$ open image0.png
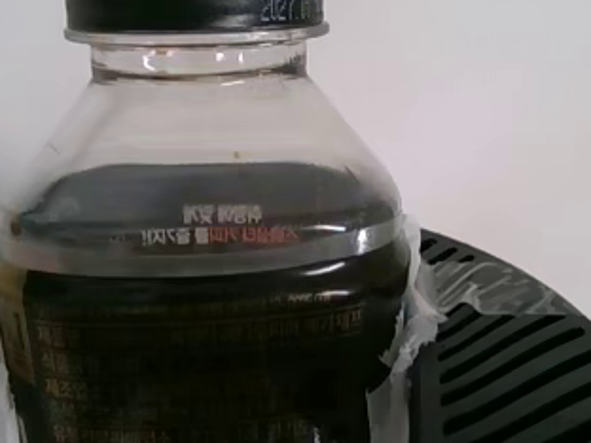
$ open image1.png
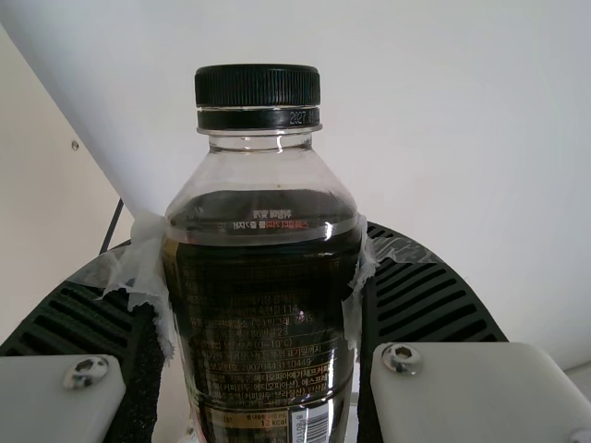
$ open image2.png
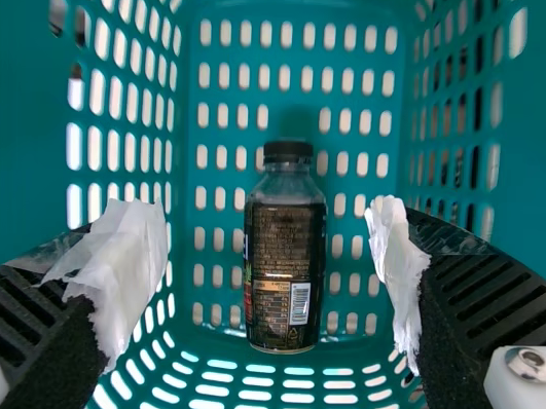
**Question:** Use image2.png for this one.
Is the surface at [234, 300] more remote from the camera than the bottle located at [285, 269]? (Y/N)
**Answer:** Y

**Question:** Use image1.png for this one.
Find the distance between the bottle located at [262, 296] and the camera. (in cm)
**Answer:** Close to 9.1cm.

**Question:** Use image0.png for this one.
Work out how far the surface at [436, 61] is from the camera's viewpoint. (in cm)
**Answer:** Roughly 55.2cm from the viewpoint.

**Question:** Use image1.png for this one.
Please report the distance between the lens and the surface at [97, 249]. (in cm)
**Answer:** Roughly 64.7cm.

